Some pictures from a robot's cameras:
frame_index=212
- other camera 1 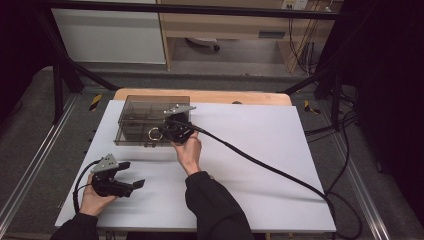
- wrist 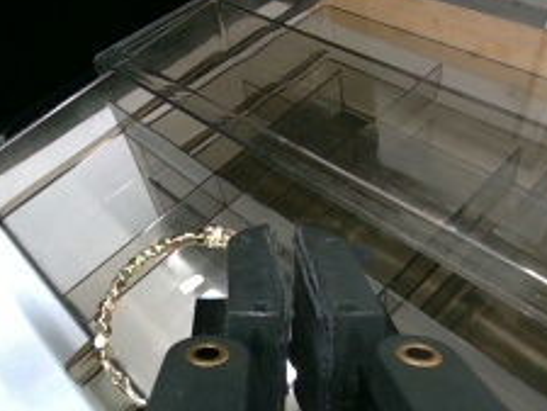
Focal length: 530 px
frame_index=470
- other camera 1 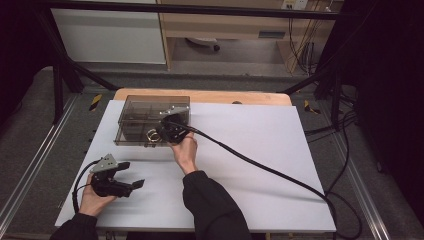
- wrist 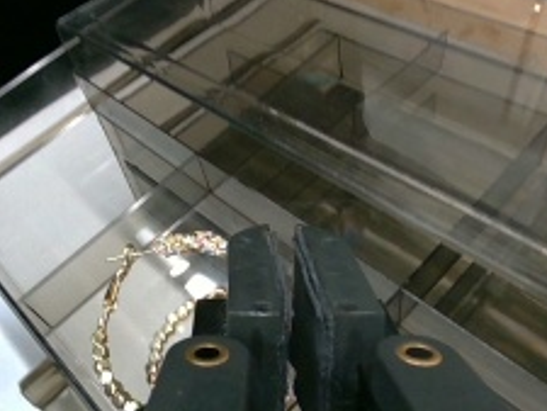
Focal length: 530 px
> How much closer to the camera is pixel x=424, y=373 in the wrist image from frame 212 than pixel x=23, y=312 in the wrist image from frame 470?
53 millimetres
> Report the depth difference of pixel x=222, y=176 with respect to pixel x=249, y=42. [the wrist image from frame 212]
-77 millimetres
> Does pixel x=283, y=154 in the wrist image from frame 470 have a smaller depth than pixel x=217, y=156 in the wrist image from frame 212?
yes
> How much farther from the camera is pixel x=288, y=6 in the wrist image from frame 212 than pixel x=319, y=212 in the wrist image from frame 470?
128 millimetres
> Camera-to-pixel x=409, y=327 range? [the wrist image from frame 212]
148 millimetres
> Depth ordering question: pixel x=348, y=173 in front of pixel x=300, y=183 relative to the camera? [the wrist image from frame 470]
yes
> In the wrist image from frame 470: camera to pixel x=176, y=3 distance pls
214 millimetres
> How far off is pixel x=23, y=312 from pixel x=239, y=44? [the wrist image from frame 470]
162 millimetres
